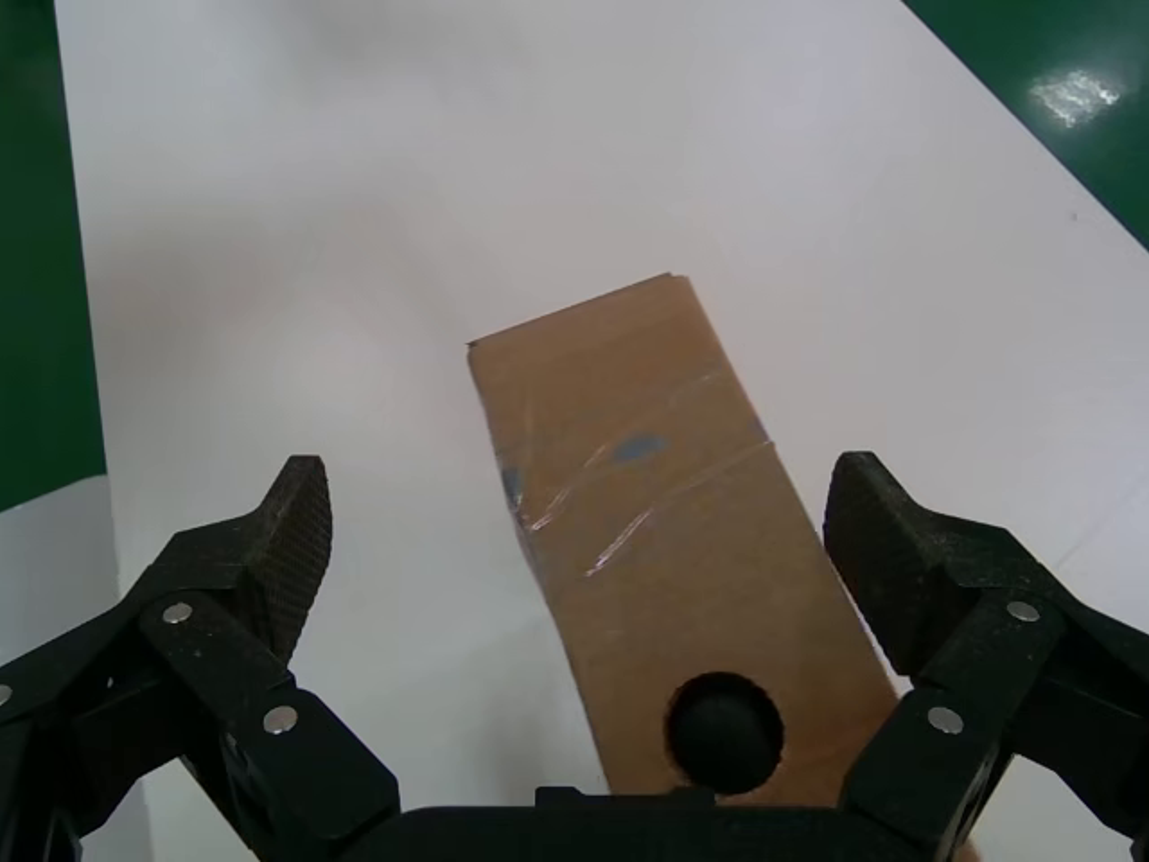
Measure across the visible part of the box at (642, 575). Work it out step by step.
Real size ≈ 5.2 cm
Edge pixels: (550, 609), (807, 516)
Size in pixels = √((807 - 550)² + (609 - 516)²) = 273 px
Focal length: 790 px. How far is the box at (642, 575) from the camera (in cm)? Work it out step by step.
Distance from the camera = focal length · real size / size in pixels = 790 · 5.2 / 273 = 15.0 cm
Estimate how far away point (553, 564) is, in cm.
15.2
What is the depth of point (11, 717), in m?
0.084
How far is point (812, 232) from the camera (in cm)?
46.8
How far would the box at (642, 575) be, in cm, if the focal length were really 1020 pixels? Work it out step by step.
Distance from the camera = focal length · real size / size in pixels = 1020 · 5.2 / 273 = 19.4 cm
